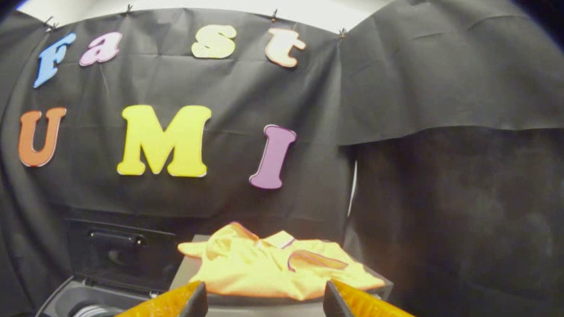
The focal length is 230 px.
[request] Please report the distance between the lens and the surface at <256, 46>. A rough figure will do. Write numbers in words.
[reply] ninety-seven centimetres
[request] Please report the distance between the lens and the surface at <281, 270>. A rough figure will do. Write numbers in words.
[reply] thirty-two centimetres
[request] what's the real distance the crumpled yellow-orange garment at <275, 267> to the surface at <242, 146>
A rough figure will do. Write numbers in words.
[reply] sixty-six centimetres
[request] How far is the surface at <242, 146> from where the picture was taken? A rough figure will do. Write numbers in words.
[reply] ninety-two centimetres
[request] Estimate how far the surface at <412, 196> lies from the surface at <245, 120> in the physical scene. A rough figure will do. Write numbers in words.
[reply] sixty-nine centimetres
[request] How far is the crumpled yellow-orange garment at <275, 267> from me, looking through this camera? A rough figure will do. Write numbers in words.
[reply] thirty-three centimetres
